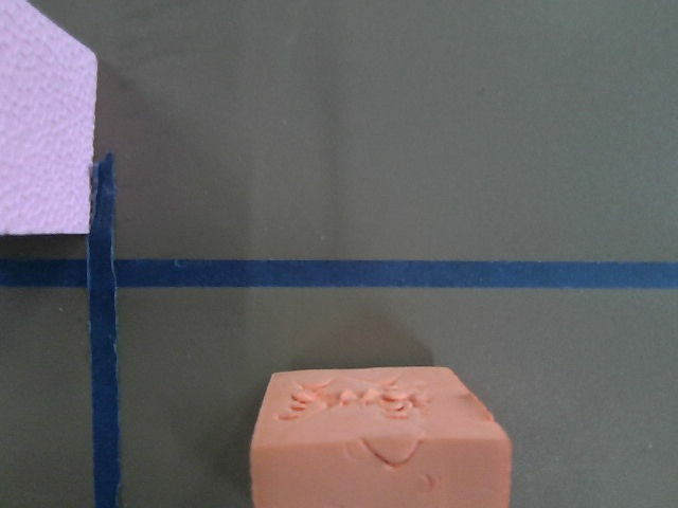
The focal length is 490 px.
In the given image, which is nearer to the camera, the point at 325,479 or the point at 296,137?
the point at 325,479

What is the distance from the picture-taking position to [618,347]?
185 mm

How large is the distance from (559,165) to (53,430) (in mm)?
205

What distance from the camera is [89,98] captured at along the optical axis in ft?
0.538

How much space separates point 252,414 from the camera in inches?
7.02

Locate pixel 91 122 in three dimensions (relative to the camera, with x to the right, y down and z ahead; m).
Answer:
(-0.084, -0.046, 0.167)

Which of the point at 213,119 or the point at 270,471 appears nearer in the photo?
the point at 270,471

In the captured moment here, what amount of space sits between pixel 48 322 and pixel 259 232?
80 millimetres

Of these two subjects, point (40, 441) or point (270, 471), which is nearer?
point (270, 471)

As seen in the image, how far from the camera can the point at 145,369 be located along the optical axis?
0.175 m

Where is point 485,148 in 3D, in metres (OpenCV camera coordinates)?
(0.053, -0.039, 0.178)

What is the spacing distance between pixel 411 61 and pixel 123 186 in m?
0.110

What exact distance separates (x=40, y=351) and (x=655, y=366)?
0.739ft

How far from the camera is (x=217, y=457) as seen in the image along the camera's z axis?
0.585 ft

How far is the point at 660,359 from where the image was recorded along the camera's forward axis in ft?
0.610

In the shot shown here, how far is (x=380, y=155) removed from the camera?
17.6cm

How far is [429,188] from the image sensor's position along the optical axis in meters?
0.177

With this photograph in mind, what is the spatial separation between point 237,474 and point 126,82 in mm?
144

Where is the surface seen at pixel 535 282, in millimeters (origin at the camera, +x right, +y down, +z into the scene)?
(72, 9, 181)

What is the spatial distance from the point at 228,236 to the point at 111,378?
65 mm

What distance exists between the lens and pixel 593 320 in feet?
0.603
